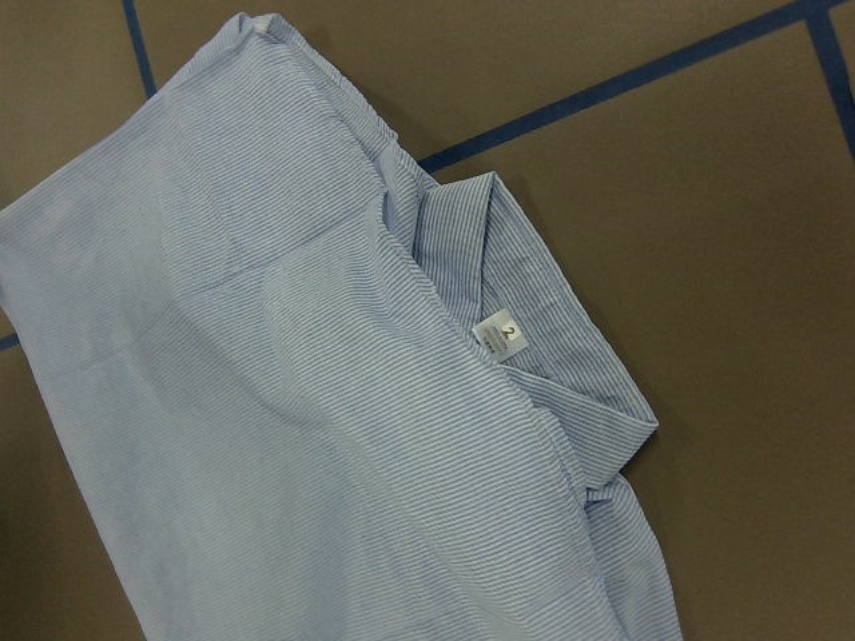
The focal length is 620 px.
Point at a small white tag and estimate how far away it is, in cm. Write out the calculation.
Location: (497, 333)
Endpoints: (489, 318), (511, 354)
Span in pixels = √((511 − 489)² + (354 − 318)²) = 42 px
Real span ≈ 2.3 cm
Depth = focal length × real span / span in pixels = 620 × 2.3 / 42 = 34.0 cm
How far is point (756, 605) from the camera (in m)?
0.31
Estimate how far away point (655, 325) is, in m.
0.33
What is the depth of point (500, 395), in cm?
30.3
